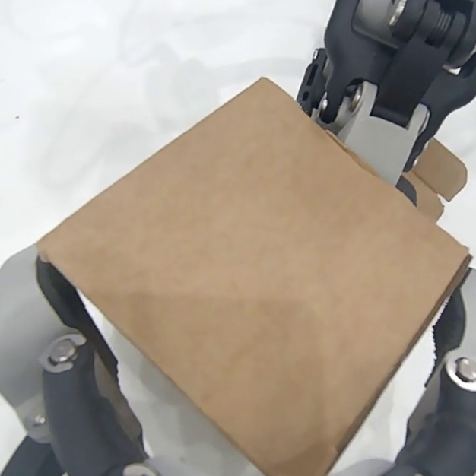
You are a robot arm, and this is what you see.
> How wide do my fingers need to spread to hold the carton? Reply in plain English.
From the image, the width of the carton is estimated at 8.2cm.
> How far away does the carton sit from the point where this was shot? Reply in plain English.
In camera coordinates, the carton has a depth of 8.4cm.
